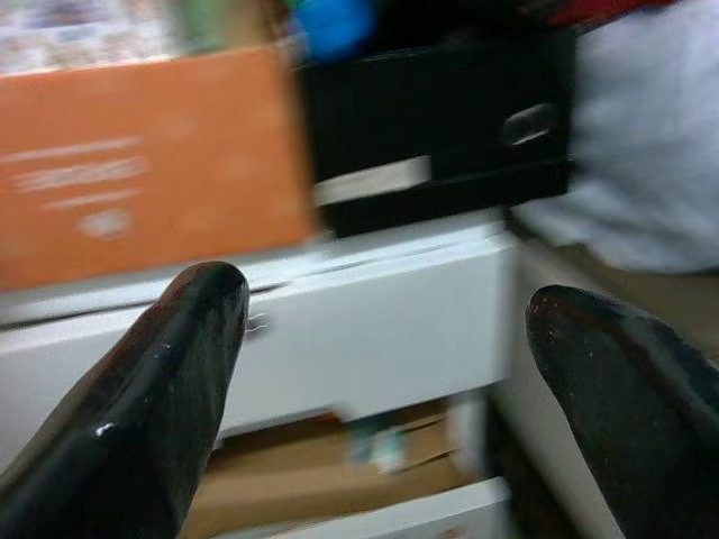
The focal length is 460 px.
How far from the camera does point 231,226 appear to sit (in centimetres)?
32.4

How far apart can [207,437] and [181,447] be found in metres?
0.011

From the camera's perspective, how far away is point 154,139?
0.950 ft

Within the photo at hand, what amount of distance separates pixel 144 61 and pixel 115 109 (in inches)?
1.36

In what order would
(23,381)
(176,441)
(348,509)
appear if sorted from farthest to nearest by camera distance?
(348,509)
(23,381)
(176,441)

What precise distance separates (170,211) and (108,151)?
52 millimetres

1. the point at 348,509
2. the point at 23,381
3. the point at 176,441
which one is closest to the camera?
the point at 176,441

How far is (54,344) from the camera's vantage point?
318 millimetres

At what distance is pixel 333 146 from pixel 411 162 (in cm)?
5.3

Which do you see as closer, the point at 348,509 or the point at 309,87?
the point at 309,87

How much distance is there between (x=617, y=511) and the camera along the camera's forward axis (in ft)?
0.237

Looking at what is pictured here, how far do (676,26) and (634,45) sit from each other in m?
0.028

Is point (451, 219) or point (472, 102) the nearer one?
point (472, 102)

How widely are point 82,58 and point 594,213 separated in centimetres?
40.6

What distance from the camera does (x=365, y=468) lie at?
0.477 m

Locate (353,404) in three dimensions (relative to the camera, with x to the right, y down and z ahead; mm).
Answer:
(-9, 116, 396)

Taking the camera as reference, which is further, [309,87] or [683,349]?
[309,87]

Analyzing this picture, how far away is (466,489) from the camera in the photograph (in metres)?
0.481

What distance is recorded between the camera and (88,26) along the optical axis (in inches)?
11.05

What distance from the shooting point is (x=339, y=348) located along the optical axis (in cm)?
36.2

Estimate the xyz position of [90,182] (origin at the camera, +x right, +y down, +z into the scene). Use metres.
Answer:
(-0.178, -0.058, 0.297)

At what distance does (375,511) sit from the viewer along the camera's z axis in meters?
0.472

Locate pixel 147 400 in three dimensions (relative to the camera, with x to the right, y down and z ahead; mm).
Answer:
(-28, 17, 59)
